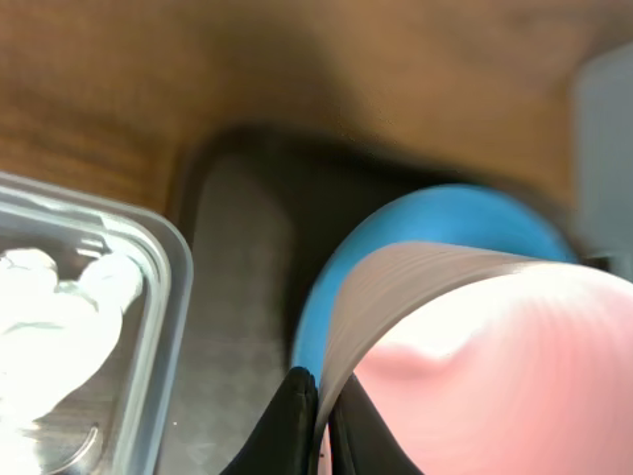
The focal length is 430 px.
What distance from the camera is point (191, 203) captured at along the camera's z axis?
23.1cm

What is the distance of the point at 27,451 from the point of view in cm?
19.2

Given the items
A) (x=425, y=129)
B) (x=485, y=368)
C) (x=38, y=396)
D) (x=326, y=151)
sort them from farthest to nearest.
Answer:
(x=425, y=129)
(x=326, y=151)
(x=38, y=396)
(x=485, y=368)

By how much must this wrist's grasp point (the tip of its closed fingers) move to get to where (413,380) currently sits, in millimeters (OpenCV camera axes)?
(35, 16, 54)

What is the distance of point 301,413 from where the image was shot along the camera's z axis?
0.237 ft

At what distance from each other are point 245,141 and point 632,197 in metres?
0.28

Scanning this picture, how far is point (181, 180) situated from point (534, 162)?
26.8cm

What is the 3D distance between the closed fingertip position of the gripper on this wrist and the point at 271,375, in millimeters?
150

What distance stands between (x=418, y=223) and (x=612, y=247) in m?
0.17

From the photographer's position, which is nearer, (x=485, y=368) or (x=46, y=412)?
(x=485, y=368)

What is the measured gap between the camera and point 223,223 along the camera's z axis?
237 millimetres

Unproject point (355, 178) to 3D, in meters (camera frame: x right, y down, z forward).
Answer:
(0.025, -0.037, 0.273)

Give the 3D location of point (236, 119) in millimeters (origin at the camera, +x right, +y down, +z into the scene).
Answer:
(-46, -68, 248)

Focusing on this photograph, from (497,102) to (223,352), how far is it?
0.27 meters

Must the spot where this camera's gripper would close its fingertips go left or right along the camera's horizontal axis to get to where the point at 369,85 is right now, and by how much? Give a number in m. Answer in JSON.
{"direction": "right", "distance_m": 0.037}

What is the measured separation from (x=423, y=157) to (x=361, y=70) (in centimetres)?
7.2

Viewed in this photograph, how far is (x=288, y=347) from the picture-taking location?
0.795ft

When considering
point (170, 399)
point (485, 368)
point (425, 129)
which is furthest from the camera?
point (425, 129)

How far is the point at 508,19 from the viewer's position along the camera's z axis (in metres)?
0.34

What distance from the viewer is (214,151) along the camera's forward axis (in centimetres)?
24.1

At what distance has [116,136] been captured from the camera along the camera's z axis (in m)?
0.22

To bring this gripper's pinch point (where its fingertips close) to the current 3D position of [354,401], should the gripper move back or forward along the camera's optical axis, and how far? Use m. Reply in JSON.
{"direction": "back", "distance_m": 0.020}

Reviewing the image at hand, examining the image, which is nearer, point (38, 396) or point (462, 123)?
point (38, 396)

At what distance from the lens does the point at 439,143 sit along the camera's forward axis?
0.994 feet

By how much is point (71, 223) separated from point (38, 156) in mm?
38

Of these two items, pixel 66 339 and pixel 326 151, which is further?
pixel 326 151

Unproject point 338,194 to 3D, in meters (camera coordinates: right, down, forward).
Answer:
(0.013, -0.027, 0.266)
